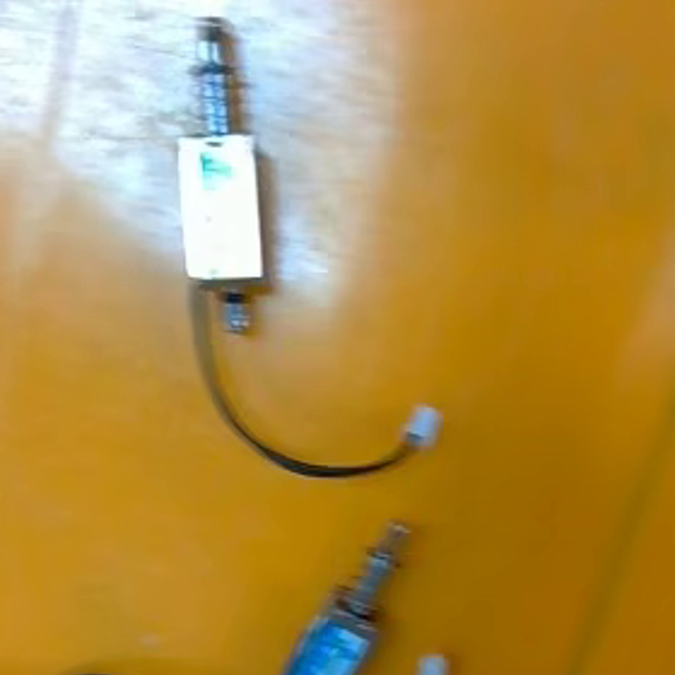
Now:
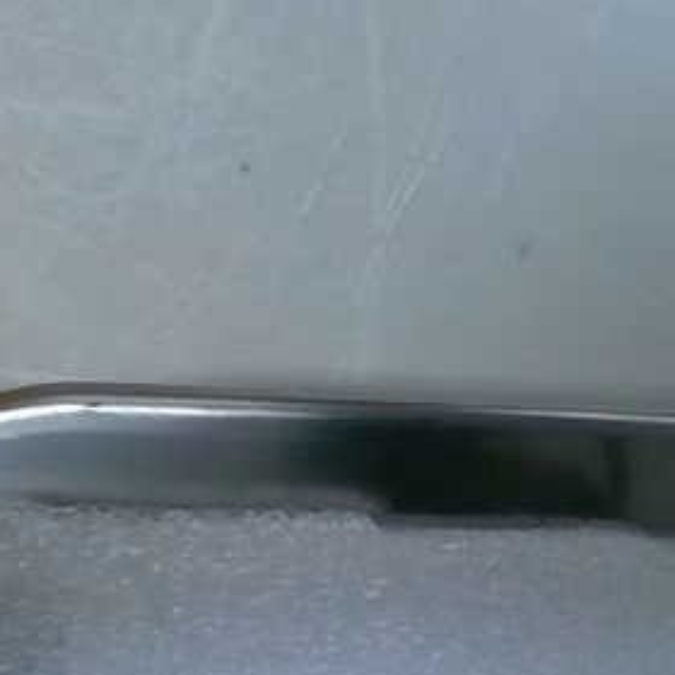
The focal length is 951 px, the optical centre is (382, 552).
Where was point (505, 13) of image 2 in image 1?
out of view
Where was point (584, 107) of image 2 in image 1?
out of view
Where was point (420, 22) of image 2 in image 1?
out of view
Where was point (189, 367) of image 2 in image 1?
out of view
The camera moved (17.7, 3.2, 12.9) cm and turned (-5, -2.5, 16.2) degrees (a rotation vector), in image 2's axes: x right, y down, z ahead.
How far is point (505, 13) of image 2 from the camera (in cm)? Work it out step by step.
Same point in image 1: out of view, so can't triangulate
Depth: about 10.5 cm
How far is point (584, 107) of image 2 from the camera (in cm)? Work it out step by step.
Same point in image 1: out of view, so can't triangulate
Depth: about 10.9 cm
